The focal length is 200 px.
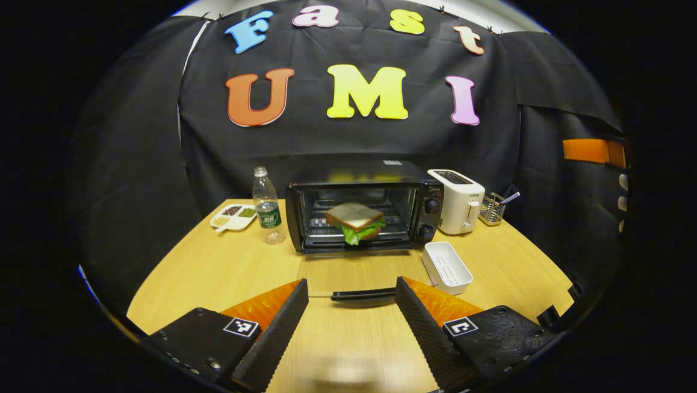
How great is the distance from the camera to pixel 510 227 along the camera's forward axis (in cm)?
48.6

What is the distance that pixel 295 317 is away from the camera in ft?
0.341

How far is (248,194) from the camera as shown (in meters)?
0.782

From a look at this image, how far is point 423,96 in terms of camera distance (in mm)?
699

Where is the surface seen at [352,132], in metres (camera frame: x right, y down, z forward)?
(0.014, -0.292, 0.731)

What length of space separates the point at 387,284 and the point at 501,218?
0.482m

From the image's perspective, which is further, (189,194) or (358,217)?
(189,194)

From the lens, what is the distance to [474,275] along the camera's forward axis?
328 mm

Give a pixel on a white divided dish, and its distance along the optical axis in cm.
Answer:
[233, 217], 53.2 cm

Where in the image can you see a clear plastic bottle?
(267,207)

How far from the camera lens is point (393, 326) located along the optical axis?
24.4 cm

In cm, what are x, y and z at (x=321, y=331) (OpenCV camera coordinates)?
(-4.6, 24.8, 23.8)

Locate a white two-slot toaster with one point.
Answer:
(457, 199)

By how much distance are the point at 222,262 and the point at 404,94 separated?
0.931 metres

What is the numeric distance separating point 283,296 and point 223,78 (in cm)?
95.3

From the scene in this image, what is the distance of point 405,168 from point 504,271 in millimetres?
399

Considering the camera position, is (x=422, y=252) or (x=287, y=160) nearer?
(x=422, y=252)

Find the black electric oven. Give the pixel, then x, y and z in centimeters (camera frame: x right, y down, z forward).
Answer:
(356, 173), at (1.8, -5.7, 42.2)

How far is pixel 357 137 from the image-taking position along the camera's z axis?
74.0cm

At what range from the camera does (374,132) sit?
0.738m

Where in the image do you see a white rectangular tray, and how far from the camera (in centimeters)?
[446,267], 35.9 centimeters

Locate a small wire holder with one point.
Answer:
(493, 209)

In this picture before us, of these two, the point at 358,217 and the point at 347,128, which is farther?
the point at 347,128
